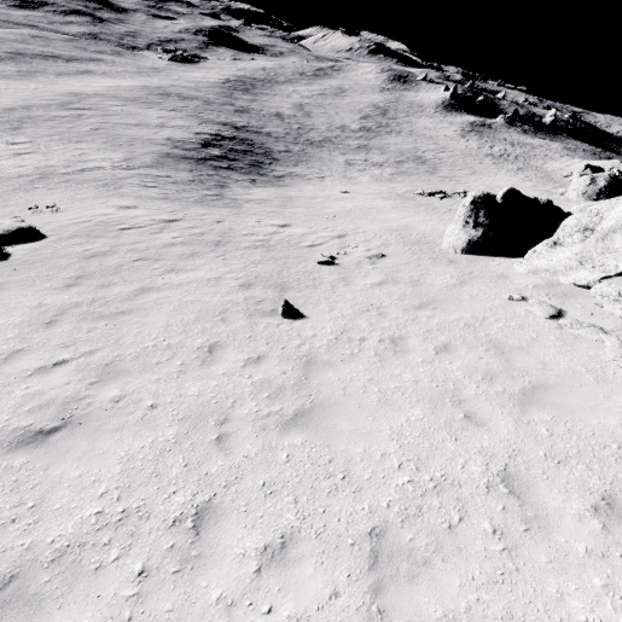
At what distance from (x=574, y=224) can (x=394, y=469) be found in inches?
485

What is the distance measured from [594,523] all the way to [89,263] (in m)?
13.9

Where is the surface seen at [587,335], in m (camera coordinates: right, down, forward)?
(6.27, 0.55, 9.14)

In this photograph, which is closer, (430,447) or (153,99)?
(430,447)

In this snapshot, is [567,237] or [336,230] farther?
[336,230]

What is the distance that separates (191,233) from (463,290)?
1107 centimetres

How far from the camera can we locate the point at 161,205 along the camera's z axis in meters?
20.2

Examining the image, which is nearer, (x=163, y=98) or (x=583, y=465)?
(x=583, y=465)

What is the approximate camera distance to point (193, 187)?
25.1 meters

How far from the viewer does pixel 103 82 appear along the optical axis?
65.1 meters

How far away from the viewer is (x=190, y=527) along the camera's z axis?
478cm

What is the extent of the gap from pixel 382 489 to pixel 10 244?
627 inches

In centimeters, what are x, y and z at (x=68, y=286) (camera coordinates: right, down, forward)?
(-710, -71, 1093)

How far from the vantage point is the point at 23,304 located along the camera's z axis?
981cm

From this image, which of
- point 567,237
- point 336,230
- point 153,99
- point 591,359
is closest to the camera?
point 591,359

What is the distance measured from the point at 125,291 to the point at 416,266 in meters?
9.82

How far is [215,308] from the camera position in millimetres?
10404

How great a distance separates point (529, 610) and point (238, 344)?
6.53 metres

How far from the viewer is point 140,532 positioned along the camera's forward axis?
4706mm

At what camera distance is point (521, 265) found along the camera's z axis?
45.0 feet

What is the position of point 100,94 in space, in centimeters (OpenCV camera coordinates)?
(-2835, -2906, 5088)

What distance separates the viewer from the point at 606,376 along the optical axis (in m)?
7.76

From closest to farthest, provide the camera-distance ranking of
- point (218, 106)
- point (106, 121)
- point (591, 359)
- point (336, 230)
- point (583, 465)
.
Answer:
1. point (583, 465)
2. point (591, 359)
3. point (336, 230)
4. point (106, 121)
5. point (218, 106)
